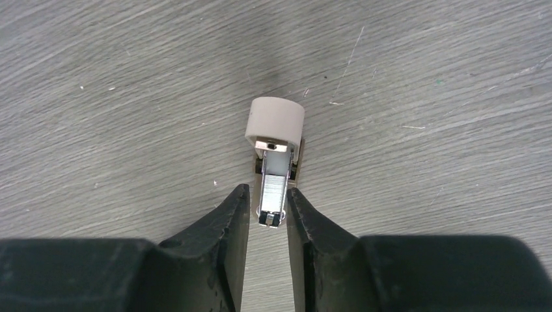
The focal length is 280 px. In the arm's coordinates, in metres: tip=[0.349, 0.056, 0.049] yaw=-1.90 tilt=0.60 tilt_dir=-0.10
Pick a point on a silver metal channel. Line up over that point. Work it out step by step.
Silver metal channel: pixel (272, 195)
Where the gripper would land: (266, 193)
Error right in the image ≈ 0.003 m
Error up in the image ≈ -0.001 m
Image right, in the arm's axes = (cos(yaw), sin(yaw)) = (cos(-1.90), sin(-1.90)) = (-0.323, -0.946)
Image up, in the arm's axes = (-sin(yaw), cos(yaw)) = (0.946, -0.323)
Move = error right × image right + error up × image up = 0.003 × (-0.323, -0.946) + (-0.001) × (0.946, -0.323) = (-0.002, -0.003) m
New position = tip + move = (0.349, 0.056) + (-0.002, -0.003) = (0.347, 0.053) m
Length of the move = √((-0.002)² + (-0.003)²) = 0.004 m
Lined up already (within 0.02 m)? 0.004 < 0.02, so yes
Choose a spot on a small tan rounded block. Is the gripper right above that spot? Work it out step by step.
Small tan rounded block: pixel (275, 120)
Where the gripper would land: (266, 193)
Error right in the image ≈ 0.005 m
Error up in the image ≈ 0.041 m
Image right, in the arm's axes = (cos(yaw), sin(yaw)) = (cos(-1.90), sin(-1.90)) = (-0.323, -0.946)
Image up, in the arm's axes = (-sin(yaw), cos(yaw)) = (0.946, -0.323)
Move = error right × image right + error up × image up = 0.005 × (-0.323, -0.946) + 0.041 × (0.946, -0.323) = (0.037, -0.018) m
New position = tip + move = (0.349, 0.056) + (0.037, -0.018) = (0.386, 0.038) m
Length of the move = √(0.037² + (-0.018)²) = 0.041 m
Lined up (within 0.02 m)? 0.041 ≥ 0.02, so no
